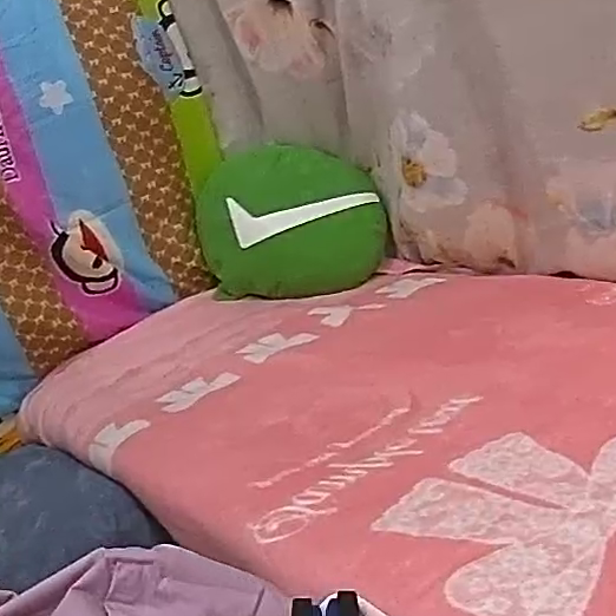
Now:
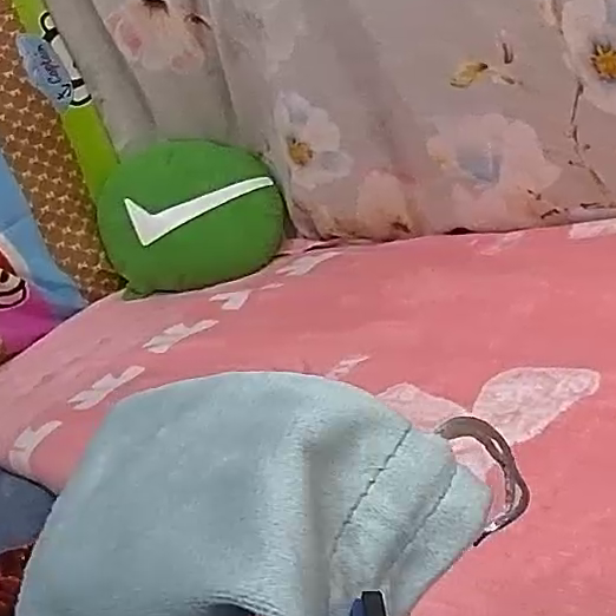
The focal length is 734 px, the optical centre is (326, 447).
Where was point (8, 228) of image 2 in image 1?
[106, 213]
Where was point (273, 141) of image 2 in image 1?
[386, 158]
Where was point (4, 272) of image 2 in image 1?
[97, 257]
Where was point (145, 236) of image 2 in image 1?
[245, 238]
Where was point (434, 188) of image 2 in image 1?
[548, 228]
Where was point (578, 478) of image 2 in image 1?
out of view
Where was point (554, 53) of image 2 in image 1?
out of view
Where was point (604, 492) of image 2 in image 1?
out of view
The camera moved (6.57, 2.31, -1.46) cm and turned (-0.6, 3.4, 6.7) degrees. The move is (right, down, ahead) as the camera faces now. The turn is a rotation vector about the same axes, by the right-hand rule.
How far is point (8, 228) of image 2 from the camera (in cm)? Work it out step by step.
Same point in image 1: (106, 213)
Lens distortion: too large to triangulate
Depth ≈ 117.5 cm
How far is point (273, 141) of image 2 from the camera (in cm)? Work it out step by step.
Same point in image 1: (386, 158)
Lens distortion: too large to triangulate
Depth ≈ 123.5 cm
